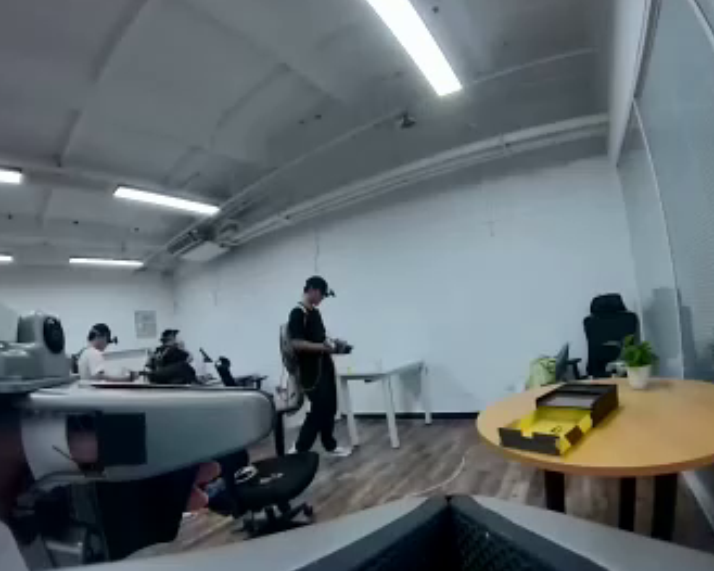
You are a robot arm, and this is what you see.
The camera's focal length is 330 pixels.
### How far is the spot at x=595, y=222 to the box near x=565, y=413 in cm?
263 centimetres

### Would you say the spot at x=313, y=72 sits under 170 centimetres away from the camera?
no

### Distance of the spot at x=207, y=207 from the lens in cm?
413 centimetres

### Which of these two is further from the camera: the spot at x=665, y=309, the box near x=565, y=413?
the spot at x=665, y=309

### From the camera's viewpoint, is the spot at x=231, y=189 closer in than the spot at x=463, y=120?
no

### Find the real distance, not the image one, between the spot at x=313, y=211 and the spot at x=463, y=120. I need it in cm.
207 centimetres

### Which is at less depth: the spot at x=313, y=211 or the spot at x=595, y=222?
the spot at x=595, y=222

